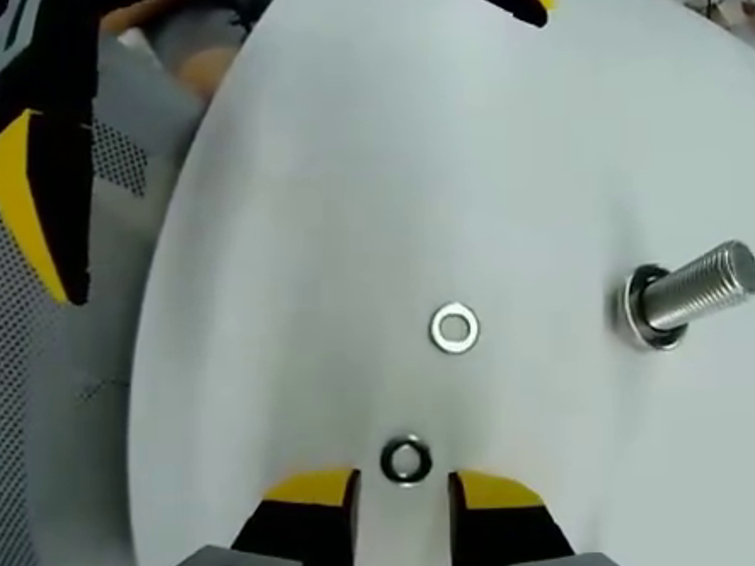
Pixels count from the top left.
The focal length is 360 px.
> What does the small washer near (454, 311) measure across? Measure in m.
roughly 0.02 m
> Estimate the camera's range to the small washer near (454, 311). Measure in m.
roughly 0.14 m
> How much is the distance from the small washer near (454, 311) to the large silver threaded bolt near (662, 302)? Measure in m.
roughly 0.08 m
> Guess how far the large silver threaded bolt near (662, 302) is from the lens. Measure in m.
roughly 0.10 m
